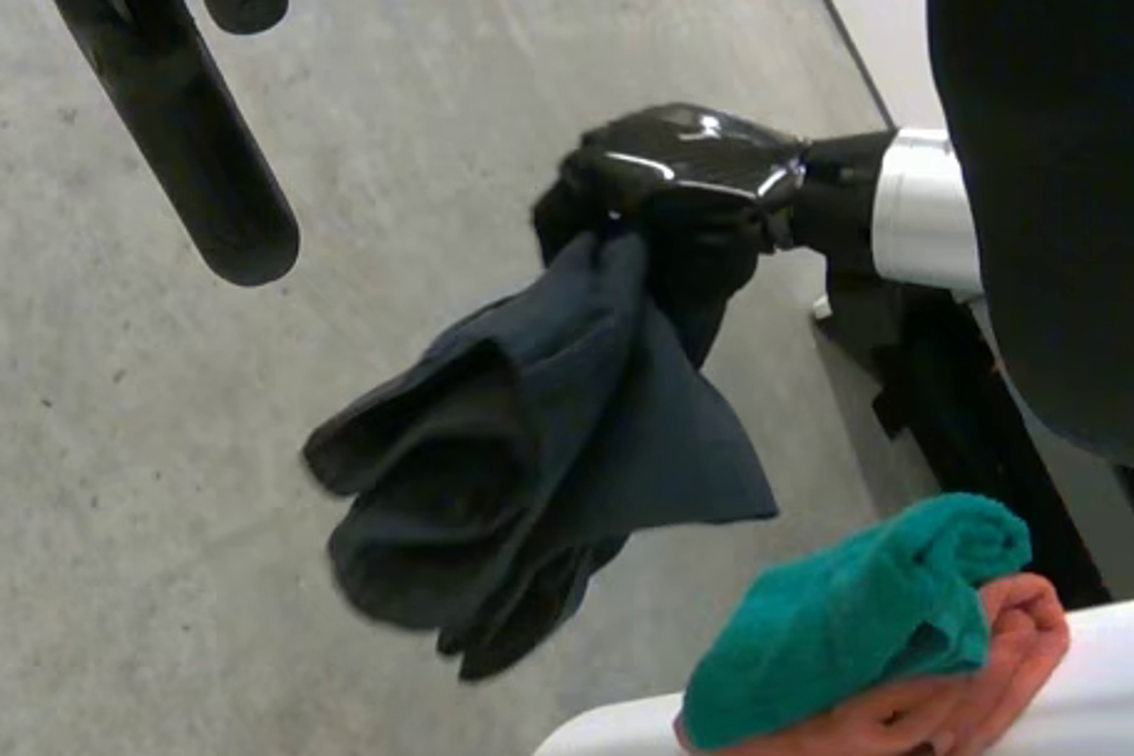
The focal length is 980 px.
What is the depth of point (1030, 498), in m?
1.70
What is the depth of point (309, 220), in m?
0.91
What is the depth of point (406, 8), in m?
1.15
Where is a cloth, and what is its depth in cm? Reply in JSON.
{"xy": [874, 608], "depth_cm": 54.6}
